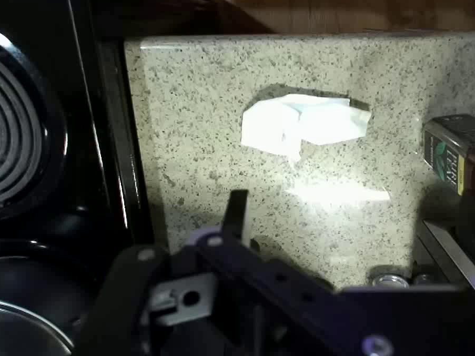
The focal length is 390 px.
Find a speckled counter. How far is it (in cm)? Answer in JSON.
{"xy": [198, 162], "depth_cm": 49.2}
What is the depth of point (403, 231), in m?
0.526
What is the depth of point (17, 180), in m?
0.439
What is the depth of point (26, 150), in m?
0.423
